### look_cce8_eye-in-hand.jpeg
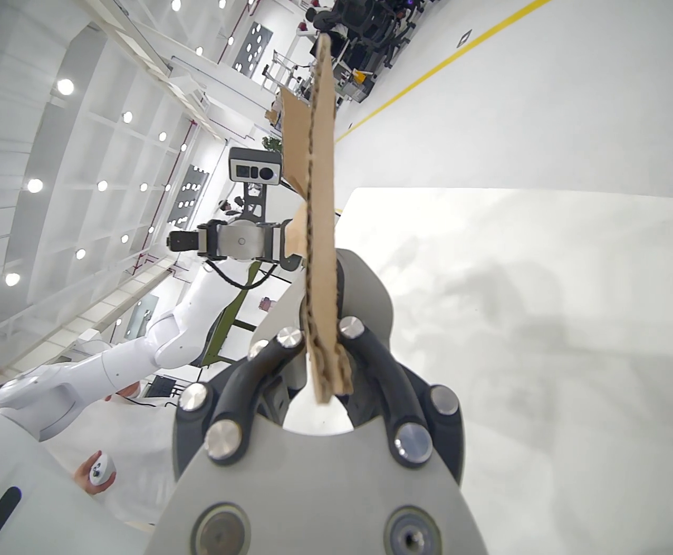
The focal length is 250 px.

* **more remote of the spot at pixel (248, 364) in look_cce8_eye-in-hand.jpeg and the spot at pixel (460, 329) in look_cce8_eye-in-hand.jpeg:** The spot at pixel (460, 329) in look_cce8_eye-in-hand.jpeg.
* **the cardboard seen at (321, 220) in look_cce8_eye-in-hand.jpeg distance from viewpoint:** 81mm.
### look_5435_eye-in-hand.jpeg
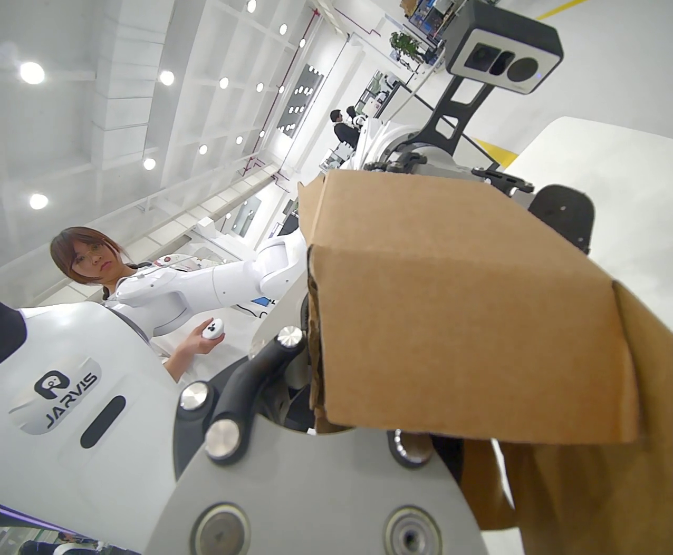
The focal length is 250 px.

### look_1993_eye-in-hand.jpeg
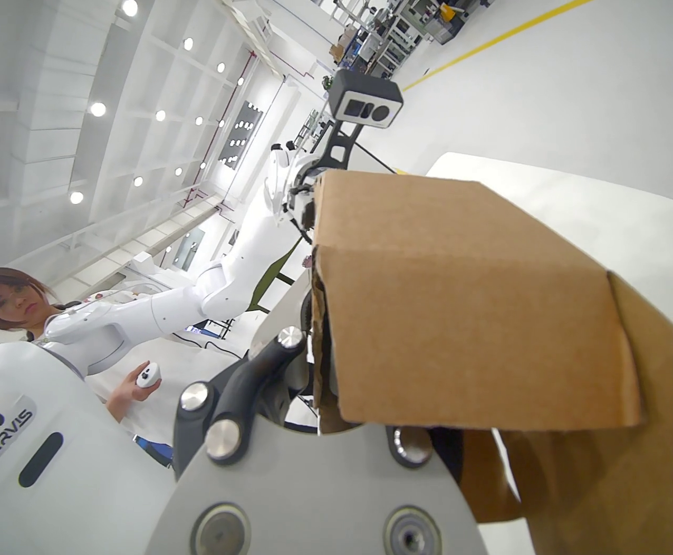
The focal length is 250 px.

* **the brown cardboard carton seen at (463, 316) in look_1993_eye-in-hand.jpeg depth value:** 57mm.
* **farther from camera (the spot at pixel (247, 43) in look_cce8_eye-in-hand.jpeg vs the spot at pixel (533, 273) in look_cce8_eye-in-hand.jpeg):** The spot at pixel (247, 43) in look_cce8_eye-in-hand.jpeg.
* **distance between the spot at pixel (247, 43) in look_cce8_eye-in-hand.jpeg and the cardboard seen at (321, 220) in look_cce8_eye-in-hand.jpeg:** 7182mm.
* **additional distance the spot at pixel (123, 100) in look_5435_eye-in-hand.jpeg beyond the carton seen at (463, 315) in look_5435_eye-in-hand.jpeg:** 3268mm.
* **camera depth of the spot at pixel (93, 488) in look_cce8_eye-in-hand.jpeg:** 610mm.
